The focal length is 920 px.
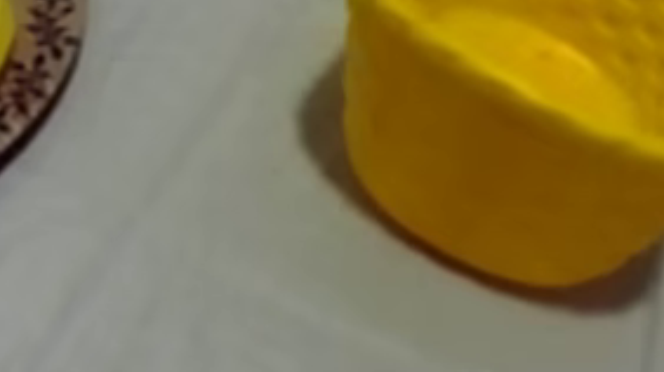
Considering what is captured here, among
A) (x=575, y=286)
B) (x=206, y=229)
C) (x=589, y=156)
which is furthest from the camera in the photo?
(x=575, y=286)

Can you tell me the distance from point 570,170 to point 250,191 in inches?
5.33

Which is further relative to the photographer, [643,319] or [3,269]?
[643,319]

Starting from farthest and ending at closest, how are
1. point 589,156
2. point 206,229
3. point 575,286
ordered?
point 575,286 → point 206,229 → point 589,156

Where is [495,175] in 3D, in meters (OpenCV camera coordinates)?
(0.061, -0.004, 0.337)

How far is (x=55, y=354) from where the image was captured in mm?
309

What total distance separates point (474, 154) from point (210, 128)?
0.414 ft

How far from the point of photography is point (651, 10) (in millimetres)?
476

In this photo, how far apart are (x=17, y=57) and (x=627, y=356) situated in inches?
11.70

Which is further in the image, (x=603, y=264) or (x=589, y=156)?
(x=603, y=264)

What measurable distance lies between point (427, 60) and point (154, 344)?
5.52 inches

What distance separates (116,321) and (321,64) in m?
0.181

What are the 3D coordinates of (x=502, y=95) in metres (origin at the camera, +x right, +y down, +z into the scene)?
(0.058, -0.031, 0.308)

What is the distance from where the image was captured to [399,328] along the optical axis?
358 mm

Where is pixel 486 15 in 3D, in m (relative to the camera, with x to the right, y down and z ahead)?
(0.086, -0.097, 0.508)

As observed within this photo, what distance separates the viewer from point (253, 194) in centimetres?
38.3

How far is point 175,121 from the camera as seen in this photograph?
0.399m

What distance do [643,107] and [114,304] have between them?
0.998ft

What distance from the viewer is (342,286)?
364mm

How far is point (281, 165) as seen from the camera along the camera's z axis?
39.9cm

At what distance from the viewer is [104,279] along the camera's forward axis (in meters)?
0.336

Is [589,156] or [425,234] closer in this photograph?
[589,156]

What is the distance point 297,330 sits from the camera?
0.345 m
